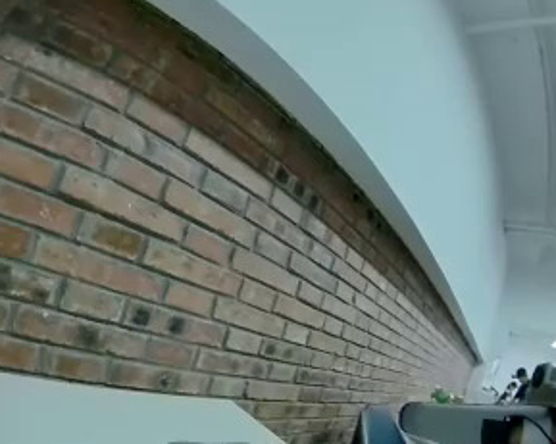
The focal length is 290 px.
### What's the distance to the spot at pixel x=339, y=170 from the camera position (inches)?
It's roughly 36.0 inches from the lens.

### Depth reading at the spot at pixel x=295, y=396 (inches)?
30.9 inches from the camera.

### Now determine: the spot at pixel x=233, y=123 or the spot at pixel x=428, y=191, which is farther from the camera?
Probably the spot at pixel x=428, y=191.

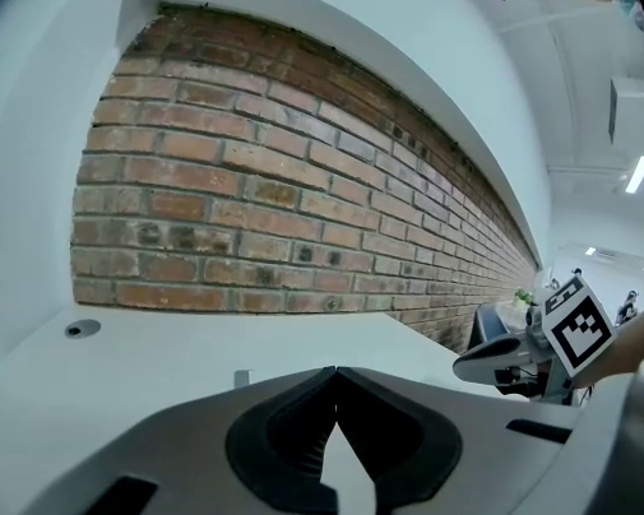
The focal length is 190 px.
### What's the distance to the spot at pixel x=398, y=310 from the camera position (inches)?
It's roughly 24.6 inches from the lens.

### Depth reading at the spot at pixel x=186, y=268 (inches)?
13.3 inches from the camera.

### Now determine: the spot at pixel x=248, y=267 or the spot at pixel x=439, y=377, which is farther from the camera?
Probably the spot at pixel x=248, y=267.

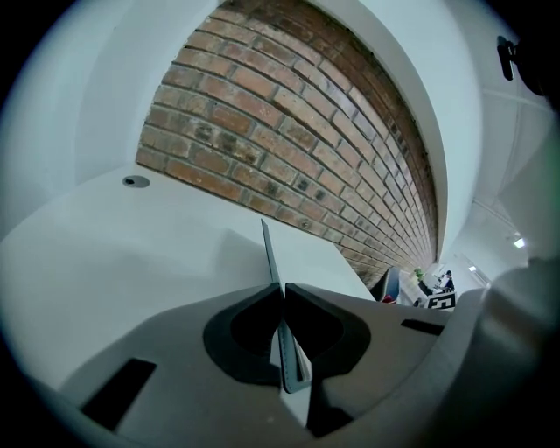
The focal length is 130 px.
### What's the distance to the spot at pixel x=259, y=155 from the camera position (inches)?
It's roughly 13.4 inches from the lens.

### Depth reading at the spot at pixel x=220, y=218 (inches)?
11.4 inches from the camera.

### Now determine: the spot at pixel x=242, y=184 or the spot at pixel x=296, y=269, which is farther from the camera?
Probably the spot at pixel x=242, y=184.

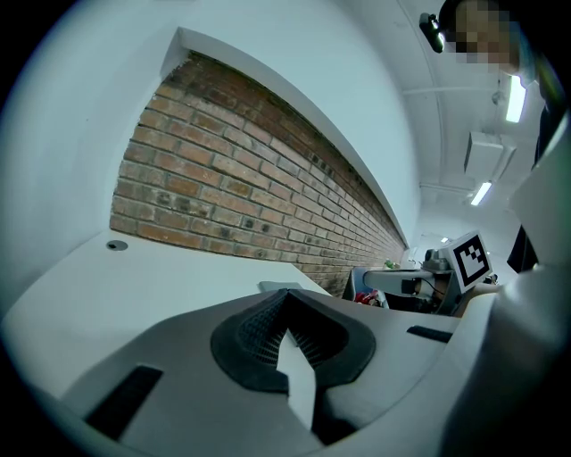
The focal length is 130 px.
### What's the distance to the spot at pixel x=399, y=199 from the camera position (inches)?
It's roughly 50.4 inches from the lens.

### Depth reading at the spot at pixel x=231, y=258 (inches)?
20.0 inches from the camera.

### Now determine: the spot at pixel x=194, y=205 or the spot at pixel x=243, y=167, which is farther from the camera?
Probably the spot at pixel x=243, y=167.

